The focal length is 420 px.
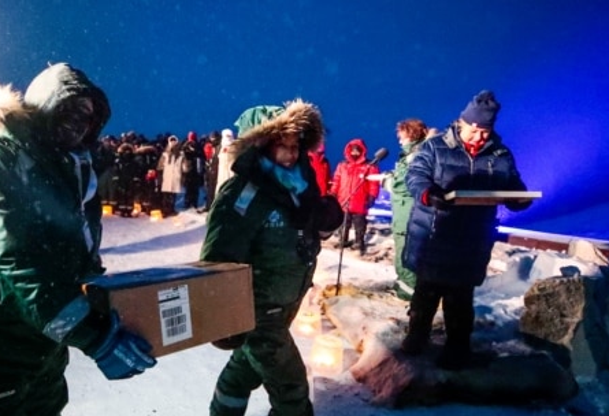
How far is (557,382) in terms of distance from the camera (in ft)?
12.1

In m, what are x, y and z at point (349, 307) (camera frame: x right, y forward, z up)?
(0.55, 5.16, -1.24)

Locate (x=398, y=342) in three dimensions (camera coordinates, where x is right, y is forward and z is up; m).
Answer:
(0.91, 4.04, -1.31)

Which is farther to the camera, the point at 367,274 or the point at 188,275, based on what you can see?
the point at 367,274

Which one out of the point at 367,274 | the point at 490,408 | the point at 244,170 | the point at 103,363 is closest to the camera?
the point at 103,363

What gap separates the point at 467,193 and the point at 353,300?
2611 mm

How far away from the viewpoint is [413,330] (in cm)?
389

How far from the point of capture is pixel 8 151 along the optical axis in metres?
1.53

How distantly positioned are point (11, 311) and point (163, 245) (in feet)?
24.8

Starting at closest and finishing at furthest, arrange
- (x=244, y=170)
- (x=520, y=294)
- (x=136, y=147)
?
(x=244, y=170) → (x=520, y=294) → (x=136, y=147)

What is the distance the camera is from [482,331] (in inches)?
179

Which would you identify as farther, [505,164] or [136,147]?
[136,147]

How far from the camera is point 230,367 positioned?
2.66 m

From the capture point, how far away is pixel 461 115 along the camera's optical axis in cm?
364

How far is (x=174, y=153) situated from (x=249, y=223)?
1125 cm

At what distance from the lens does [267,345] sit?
237 centimetres

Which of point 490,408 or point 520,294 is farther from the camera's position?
point 520,294

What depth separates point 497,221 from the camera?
155 inches

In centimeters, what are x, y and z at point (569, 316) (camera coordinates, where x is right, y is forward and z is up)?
(263, 427, -109)

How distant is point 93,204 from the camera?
207 cm

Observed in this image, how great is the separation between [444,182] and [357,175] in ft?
15.0

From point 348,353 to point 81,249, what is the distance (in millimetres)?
3272

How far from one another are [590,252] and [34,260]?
7.65 metres
